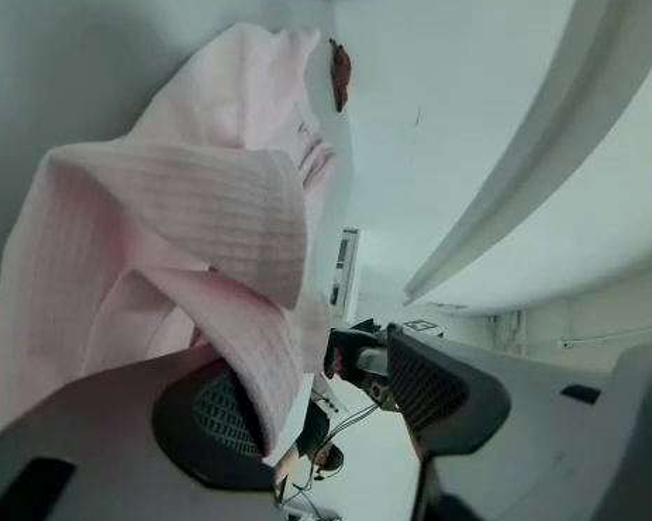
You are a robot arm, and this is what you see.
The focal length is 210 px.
Depth ordering question: the surface at (344, 38) in front of the surface at (509, 276) relative to the camera?
1) No 2) Yes
-> 2
please estimate depth for the surface at (340, 47)
1) 0.23 m 2) 0.37 m
-> 2
Please compute the straight-line distance between the surface at (478, 233) and the surface at (523, 261).
1) 0.07 m 2) 0.16 m 3) 0.72 m 4) 0.34 m
-> 4
please estimate depth for the surface at (478, 233)
1) 0.53 m 2) 1.07 m 3) 0.75 m 4) 0.37 m
-> 2
